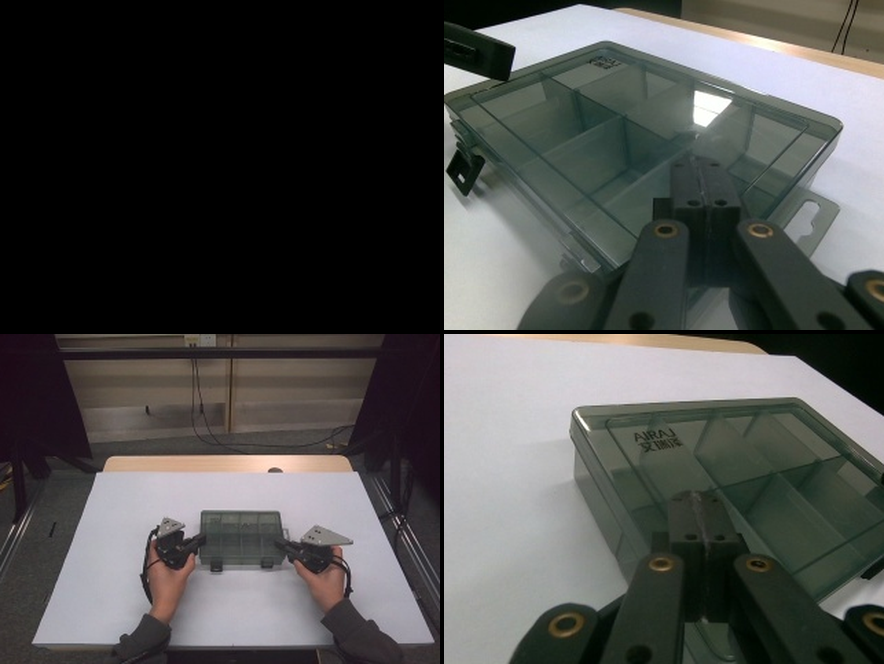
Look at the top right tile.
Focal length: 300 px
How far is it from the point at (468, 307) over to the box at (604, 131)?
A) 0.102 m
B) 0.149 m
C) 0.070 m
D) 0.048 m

A

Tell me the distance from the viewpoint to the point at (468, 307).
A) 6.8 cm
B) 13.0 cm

B

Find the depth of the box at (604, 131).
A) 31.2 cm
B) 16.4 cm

B

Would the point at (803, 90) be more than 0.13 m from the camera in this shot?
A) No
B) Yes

B

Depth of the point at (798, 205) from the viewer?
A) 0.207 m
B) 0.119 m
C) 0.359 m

B

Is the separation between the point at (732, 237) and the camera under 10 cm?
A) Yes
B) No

A

